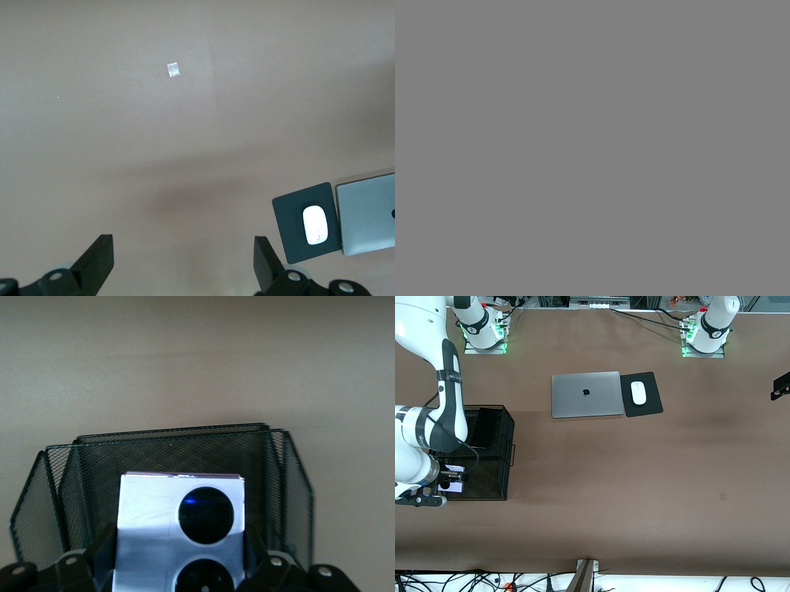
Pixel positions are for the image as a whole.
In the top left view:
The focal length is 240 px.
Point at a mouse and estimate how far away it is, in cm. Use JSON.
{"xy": [314, 225], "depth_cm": 62.8}
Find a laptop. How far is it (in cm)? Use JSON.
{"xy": [370, 212], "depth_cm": 63.7}
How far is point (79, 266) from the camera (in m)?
0.12
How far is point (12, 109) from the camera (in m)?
0.56
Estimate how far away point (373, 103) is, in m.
0.59
